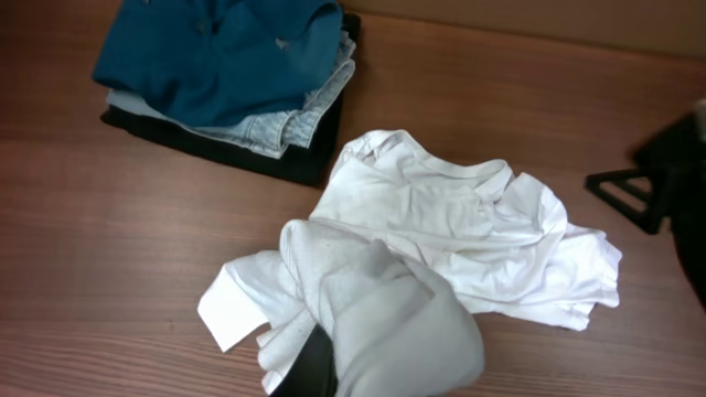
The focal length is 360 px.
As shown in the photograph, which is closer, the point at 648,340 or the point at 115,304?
the point at 115,304

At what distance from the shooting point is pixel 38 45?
500 millimetres

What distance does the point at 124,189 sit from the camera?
0.456 metres

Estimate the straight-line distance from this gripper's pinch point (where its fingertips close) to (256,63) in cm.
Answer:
38.9

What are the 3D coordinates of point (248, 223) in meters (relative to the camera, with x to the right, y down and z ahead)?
(-0.134, 0.031, 0.458)

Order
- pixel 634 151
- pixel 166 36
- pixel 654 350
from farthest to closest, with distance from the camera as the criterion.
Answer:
pixel 634 151 > pixel 654 350 > pixel 166 36

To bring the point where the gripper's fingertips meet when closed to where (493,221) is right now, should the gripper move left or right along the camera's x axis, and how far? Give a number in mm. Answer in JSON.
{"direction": "right", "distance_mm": 192}

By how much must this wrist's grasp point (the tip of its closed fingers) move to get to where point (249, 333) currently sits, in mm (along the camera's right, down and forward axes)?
(-122, 125, 327)

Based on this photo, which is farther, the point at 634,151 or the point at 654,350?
the point at 634,151

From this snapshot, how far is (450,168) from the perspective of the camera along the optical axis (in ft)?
1.648

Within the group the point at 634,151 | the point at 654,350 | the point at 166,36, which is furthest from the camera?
the point at 634,151

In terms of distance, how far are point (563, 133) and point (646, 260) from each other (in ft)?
0.692

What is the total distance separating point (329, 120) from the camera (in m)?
0.489

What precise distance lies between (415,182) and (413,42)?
0.755ft

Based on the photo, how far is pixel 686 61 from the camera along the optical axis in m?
0.596

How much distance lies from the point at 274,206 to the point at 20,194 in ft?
1.031

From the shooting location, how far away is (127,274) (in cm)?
42.9

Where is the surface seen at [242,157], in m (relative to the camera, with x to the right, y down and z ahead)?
(-0.144, -0.055, 0.462)

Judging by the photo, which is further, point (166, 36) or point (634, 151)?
point (634, 151)

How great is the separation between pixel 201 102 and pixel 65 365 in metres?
0.333

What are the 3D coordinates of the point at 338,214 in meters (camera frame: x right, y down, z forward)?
(-0.020, 0.019, 0.455)

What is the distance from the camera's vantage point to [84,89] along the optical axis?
1.600ft

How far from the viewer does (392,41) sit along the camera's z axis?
1.815ft

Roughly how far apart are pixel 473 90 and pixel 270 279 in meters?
0.401

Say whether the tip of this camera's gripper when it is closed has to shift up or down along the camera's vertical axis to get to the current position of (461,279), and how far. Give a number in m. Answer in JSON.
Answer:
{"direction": "down", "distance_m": 0.069}

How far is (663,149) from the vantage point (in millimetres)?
538

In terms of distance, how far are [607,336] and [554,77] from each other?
1.266 feet
